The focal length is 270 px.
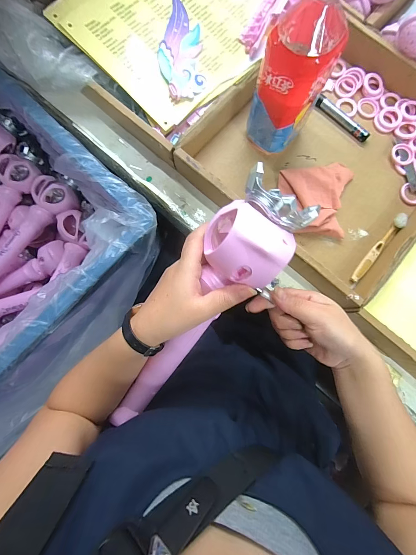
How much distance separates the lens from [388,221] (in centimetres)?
43.6

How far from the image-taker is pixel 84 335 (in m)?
0.495

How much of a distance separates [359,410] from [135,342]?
261 millimetres

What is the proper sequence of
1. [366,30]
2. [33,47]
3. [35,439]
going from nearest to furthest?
1. [35,439]
2. [33,47]
3. [366,30]

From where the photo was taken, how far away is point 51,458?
20.0 centimetres

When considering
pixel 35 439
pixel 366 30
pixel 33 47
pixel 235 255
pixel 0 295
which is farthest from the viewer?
pixel 0 295

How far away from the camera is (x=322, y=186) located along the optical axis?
42.3cm

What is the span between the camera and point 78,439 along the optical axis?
11.29 inches

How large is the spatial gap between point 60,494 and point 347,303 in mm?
369

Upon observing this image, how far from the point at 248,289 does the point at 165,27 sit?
0.450 metres

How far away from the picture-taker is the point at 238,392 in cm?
40.0

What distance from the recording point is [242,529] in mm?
202

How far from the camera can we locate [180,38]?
428 millimetres

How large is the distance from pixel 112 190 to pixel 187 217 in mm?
122

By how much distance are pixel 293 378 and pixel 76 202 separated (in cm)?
58.6

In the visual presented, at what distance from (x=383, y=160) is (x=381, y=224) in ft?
0.372

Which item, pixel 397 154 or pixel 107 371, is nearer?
pixel 107 371

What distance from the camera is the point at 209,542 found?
0.625 ft

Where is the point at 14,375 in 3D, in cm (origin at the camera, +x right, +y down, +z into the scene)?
(-30.0, 15.2, 42.0)

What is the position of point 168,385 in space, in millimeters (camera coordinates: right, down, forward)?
(-58, 158, 395)

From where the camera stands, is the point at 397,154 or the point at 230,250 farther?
the point at 397,154

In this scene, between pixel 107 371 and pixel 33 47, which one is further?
pixel 33 47

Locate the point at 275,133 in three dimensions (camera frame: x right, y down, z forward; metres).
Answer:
(0.100, -0.211, 0.397)
